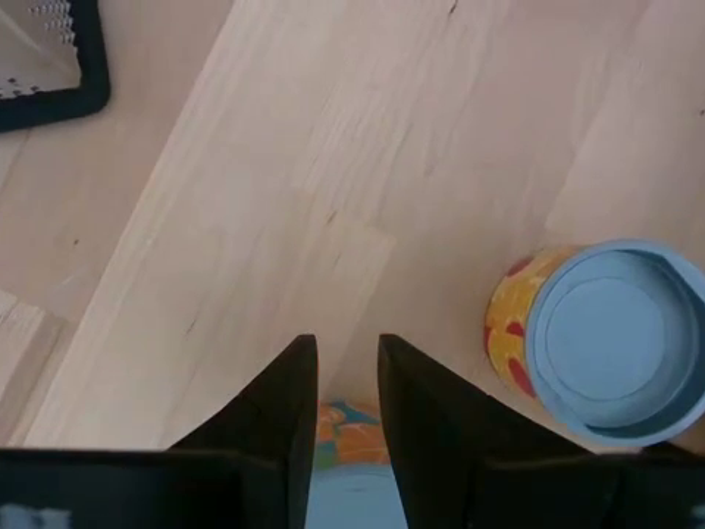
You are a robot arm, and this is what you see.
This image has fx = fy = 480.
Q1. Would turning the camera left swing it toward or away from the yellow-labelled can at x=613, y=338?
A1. Away from

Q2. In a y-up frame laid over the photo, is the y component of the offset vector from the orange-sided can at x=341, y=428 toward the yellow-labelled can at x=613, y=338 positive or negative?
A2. Positive

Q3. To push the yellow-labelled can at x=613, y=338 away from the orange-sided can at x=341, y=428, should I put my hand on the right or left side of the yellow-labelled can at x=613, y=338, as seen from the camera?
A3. Left

